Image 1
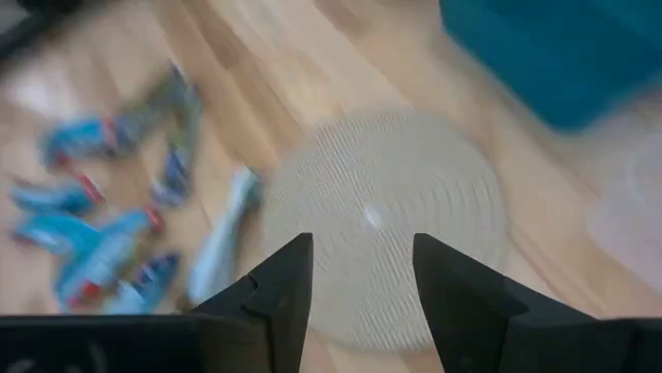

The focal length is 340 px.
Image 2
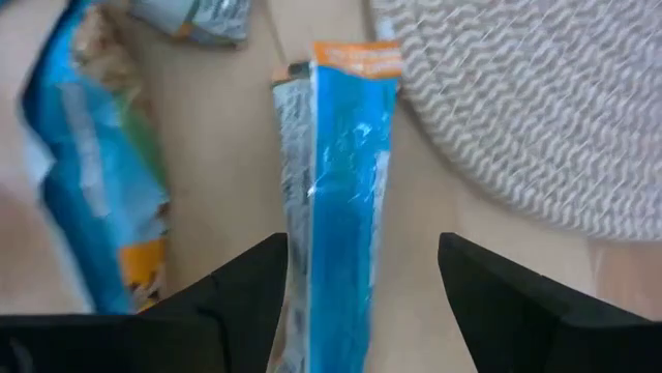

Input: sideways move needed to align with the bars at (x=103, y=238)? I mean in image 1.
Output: Left by 22.2 centimeters
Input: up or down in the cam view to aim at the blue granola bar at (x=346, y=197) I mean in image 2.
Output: Up
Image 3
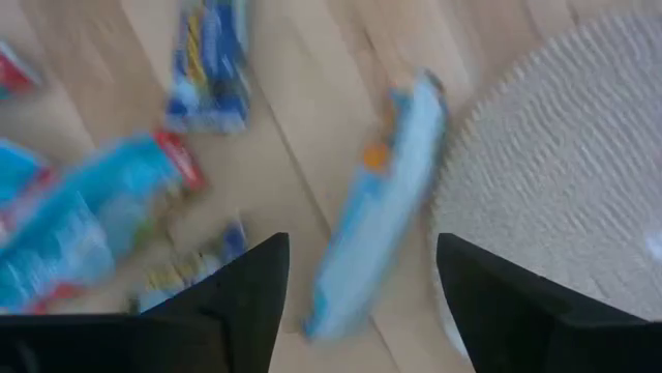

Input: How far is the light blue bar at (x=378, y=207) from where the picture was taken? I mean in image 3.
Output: 13.1 centimeters
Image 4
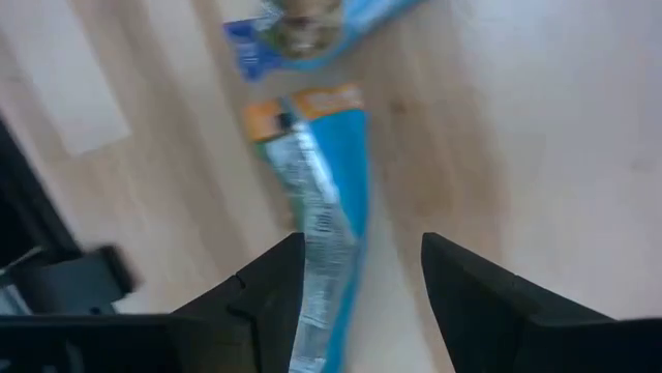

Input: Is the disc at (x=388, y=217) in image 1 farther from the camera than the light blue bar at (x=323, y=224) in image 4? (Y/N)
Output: Y
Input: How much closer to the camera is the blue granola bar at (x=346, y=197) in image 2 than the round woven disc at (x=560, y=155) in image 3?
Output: 4.5 centimeters
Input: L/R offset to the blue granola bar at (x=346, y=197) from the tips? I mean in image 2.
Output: Left by 0.7 centimeters
